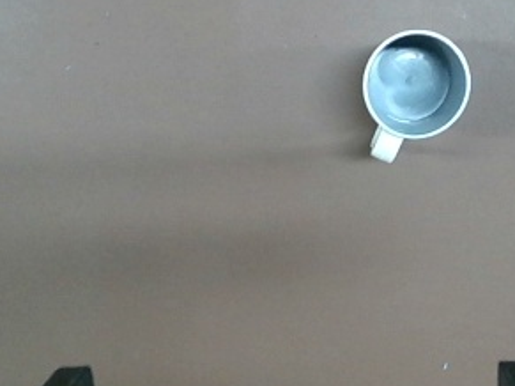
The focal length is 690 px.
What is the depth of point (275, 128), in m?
0.63
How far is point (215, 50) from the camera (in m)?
0.62
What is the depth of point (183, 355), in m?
0.65
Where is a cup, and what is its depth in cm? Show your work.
Pixel: (416, 77)
Endpoints: (366, 100), (469, 88)
Apparent span = sqrt((469 - 366)**2 + (100 - 88)**2) = 104 px
Real span ~ 9.0 cm
Depth = focal length * real span / apparent span = 690 * 9.0 / 104 = 59.7 cm
